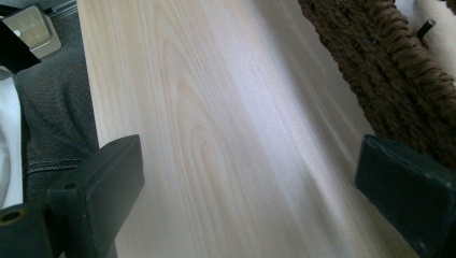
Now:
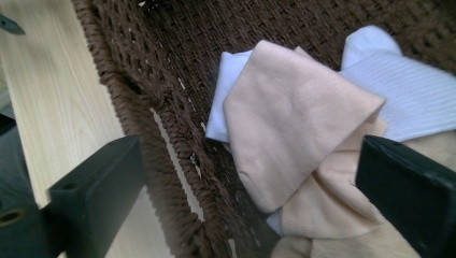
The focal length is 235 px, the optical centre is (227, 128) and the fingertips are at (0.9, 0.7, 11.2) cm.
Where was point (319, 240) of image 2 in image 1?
out of view
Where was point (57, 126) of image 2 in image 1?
[134, 32]
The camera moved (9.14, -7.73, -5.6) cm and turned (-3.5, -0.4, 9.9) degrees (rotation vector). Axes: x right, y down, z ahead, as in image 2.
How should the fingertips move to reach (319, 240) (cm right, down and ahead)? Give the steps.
Match in image 1: out of view, so can't triangulate
Estimated depth ≈ 15.1 cm
Right of the camera = (x − centre x) × depth ÷ focal length = (319 − 227) × 15.1 ÷ 235 = 5.9 cm
Down from the camera = (y − centre y) × depth ÷ focal length = (240 − 128) × 15.1 ÷ 235 = 7.2 cm
Offset = (right, down, depth) − fingertips = (5.9, 7.2, 15.1) − (0.9, 0.7, 11.2) = (5.0, 6.5, 3.9) cm
Would the fingertips close on that exact spot? no
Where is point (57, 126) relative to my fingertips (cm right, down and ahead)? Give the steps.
Match in image 1: (134, 32)
Lens distortion: small
Corrected for the turn = (134, 32) rotated by (3.5, 0.4, -9.9) degrees = (117, 33)
Parallax in y = 33 − 126 = -93 px
Pixels from centre = 33 − 128 = -95 px
Depth = (focal length × move down − pixels from centre × move ahead) ÷ parallax = (235 × (-7.73) − (-95) × (-5.6)) ÷ (-93) = (-1816.55 − 532) ÷ (-93) = -2348.55 ÷ (-93) = 25.3 cm
Right of the camera ≈ -18.5 cm
Down from the camera ≈ -0.3 cm
Offset = (right, down, depth) − fingertips = (-18.5, -0.3, 25.3) − (0.9, 0.7, 11.2) = (-19.4, -1.0, 14.1) cm
Would the fingertips close on that exact spot? no
